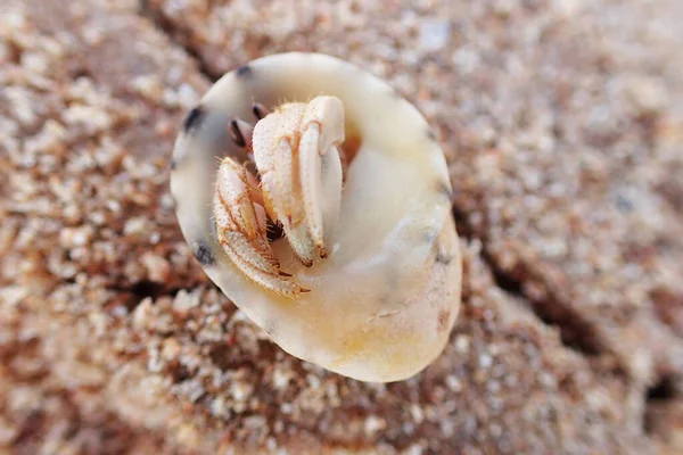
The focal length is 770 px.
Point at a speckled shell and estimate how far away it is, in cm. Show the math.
Location: (371, 236)
Edges: (246, 65), (421, 367)
Span in pixels = sqrt((421 - 246)^2 + (367 - 65)^2) = 349 px
True span: about 2.1 cm
Distance from the camera = focal length * true span / span in pixels = 770 * 2.1 / 349 = 4.6 cm
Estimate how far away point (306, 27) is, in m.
0.063
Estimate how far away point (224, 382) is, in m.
0.050
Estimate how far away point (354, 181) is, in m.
0.048
